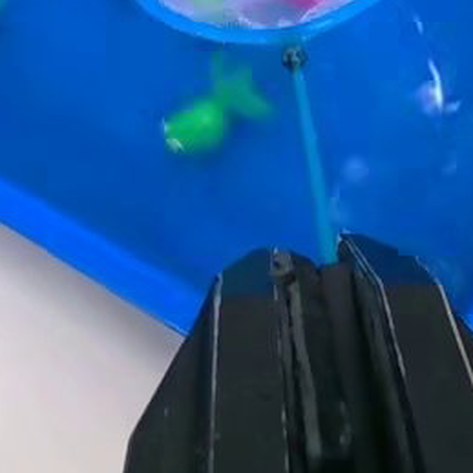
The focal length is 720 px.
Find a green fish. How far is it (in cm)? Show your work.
Position in the image: (194, 130)
Opposite edges: (165, 132), (250, 79)
Apparent size = √((250 - 165)² + (132 - 79)²) = 100 px
Actual size ≈ 3.4 cm
Depth = focal length × actual size / apparent size = 720 × 3.4 / 100 = 24.5 cm
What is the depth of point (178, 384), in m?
0.066
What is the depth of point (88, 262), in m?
0.182
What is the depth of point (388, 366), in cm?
6.4
